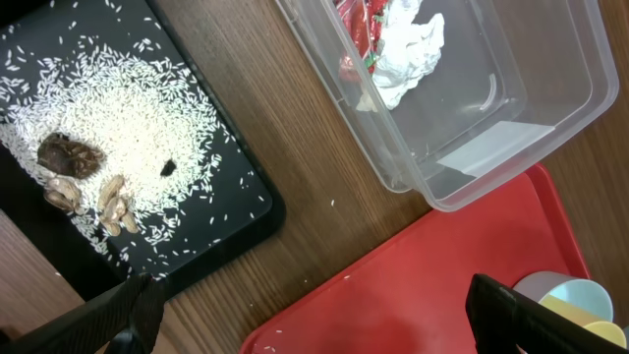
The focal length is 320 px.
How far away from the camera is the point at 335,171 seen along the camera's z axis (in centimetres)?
32.8

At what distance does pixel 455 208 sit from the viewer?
0.787 ft

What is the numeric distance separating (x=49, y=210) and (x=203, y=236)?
13.5 cm

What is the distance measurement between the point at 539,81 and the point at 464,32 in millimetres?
87

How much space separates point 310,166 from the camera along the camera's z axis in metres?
0.322

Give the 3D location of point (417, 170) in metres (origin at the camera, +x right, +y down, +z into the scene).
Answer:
(0.075, -0.006, 0.236)

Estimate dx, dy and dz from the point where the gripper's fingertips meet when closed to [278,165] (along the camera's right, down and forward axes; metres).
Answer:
(-0.035, -0.046, 0.221)

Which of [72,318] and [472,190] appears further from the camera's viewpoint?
[472,190]

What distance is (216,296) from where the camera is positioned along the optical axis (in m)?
0.326

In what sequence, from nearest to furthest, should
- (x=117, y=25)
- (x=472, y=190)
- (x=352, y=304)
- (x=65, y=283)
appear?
(x=472, y=190)
(x=117, y=25)
(x=65, y=283)
(x=352, y=304)

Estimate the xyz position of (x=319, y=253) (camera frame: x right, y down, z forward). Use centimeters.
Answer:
(0.5, 8.0, 34.0)

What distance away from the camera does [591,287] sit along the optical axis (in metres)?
0.359

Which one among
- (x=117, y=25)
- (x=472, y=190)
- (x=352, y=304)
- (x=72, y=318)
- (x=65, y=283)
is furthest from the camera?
(x=352, y=304)

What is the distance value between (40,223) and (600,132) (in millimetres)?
610

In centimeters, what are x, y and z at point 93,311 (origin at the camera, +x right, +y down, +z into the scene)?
(-4.8, 2.9, 6.9)

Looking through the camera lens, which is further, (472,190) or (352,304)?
(352,304)

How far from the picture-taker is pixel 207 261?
0.315 m

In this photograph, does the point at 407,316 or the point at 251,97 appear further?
the point at 407,316

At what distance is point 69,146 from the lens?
272 millimetres

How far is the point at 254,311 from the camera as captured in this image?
337 mm

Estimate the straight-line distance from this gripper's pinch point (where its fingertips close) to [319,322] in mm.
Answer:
287

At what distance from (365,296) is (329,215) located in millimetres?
105

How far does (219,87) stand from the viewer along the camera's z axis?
29.3cm

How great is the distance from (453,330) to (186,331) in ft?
1.023

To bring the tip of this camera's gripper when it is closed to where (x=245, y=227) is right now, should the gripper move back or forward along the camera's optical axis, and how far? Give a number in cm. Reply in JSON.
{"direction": "forward", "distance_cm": 22.2}

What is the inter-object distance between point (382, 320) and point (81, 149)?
0.352 m

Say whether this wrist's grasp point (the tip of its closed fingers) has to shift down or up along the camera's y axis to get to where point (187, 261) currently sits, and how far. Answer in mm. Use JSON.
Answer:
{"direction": "down", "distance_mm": 48}
